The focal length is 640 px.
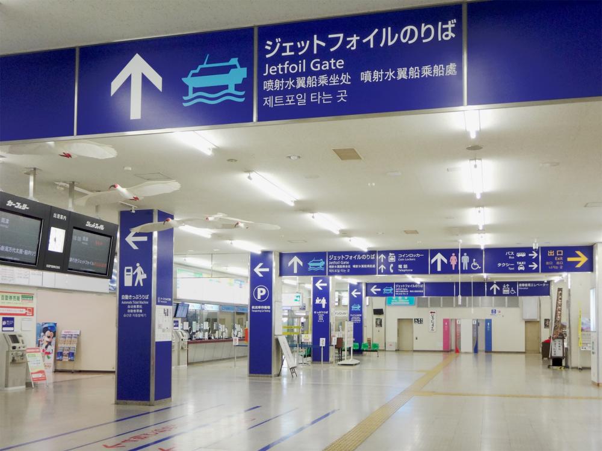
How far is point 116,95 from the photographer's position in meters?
4.54

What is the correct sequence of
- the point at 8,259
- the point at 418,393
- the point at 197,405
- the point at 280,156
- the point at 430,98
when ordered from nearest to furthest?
the point at 430,98, the point at 8,259, the point at 280,156, the point at 197,405, the point at 418,393

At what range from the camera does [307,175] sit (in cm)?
888

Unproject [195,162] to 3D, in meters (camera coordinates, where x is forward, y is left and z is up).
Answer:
(8.02, 1.33, 0.80)

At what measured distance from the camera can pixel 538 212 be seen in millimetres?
11688

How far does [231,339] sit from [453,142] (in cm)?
1973

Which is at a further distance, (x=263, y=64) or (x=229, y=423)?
(x=229, y=423)

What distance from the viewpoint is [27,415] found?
9.91 metres

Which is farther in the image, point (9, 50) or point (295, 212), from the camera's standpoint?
point (295, 212)

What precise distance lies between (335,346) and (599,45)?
80.8ft

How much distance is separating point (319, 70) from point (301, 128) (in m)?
2.47

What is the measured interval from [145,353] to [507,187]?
659 centimetres

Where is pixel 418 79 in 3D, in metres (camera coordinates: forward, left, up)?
(3.90, -0.72, 0.90)

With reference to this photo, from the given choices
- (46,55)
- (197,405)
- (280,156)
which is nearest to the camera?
(46,55)

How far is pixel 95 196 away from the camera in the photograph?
19.9ft

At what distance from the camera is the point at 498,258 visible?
16375mm

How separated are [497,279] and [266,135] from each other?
79.0ft

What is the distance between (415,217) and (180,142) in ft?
21.2

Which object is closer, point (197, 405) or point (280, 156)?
point (280, 156)

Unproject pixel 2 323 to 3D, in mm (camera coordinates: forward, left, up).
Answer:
(13969, 6539, -2158)

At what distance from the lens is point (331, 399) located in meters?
11.8

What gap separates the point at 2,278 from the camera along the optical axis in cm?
1384

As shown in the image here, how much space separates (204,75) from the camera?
14.3 ft
